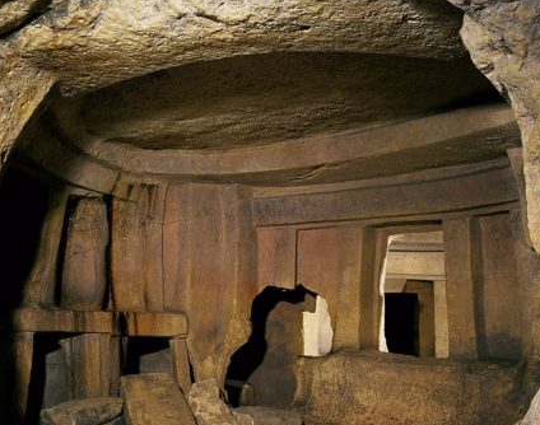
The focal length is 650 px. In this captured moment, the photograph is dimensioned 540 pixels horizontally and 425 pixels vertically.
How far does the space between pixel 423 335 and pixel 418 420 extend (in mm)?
5485

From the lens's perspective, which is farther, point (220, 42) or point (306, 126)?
point (306, 126)

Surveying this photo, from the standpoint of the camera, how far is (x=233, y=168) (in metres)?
5.12

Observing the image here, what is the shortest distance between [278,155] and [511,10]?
2.88m

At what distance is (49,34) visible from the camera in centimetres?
253

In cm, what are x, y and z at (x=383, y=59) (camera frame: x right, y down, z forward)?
(60, -81, 357)

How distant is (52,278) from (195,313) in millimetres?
1210

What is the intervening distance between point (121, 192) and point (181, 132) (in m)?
0.85

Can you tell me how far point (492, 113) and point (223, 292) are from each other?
99.7 inches

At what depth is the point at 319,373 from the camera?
16.8 ft

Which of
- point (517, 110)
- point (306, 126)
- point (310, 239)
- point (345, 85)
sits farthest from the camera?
point (310, 239)

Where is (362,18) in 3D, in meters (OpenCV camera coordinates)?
(0.35, -0.74, 2.58)

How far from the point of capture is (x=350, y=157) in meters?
4.67

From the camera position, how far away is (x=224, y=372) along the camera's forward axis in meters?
5.22

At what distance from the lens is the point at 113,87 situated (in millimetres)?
3847

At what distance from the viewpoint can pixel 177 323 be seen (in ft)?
17.0

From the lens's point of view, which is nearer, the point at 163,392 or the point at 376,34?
the point at 376,34

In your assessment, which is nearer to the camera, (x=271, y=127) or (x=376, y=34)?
(x=376, y=34)

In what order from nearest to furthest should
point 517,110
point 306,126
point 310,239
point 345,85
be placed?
point 517,110 → point 345,85 → point 306,126 → point 310,239

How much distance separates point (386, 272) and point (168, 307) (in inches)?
172

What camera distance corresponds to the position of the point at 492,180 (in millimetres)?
4609

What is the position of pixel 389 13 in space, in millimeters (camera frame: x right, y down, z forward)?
(447, -751, 2554)

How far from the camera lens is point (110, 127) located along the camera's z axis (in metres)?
4.48
